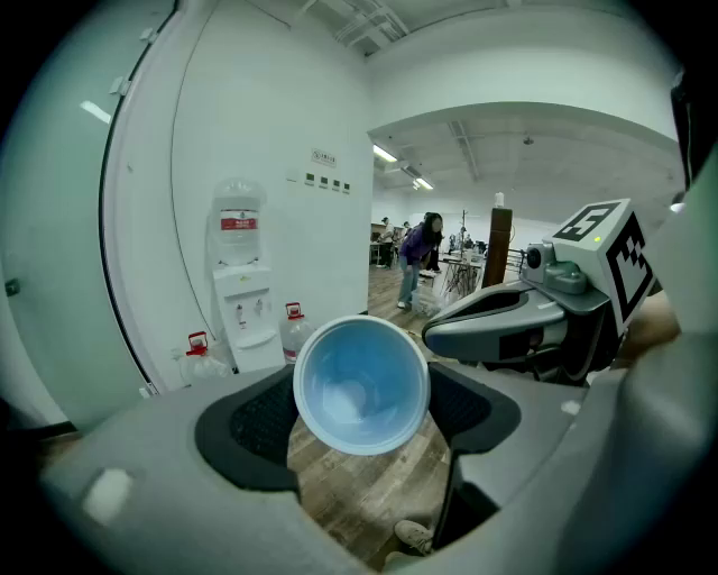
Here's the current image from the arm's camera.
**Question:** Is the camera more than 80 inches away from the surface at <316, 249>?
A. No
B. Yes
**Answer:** A

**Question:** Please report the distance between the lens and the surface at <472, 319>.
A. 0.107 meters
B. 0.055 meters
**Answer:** A

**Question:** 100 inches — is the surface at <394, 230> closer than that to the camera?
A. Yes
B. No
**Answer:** B

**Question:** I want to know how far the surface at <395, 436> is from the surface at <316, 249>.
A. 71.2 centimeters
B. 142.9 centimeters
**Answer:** B

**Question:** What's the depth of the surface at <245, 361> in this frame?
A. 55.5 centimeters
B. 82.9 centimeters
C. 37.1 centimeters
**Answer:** B

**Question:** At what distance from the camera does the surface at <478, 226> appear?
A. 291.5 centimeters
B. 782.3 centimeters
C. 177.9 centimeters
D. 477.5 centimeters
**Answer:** D

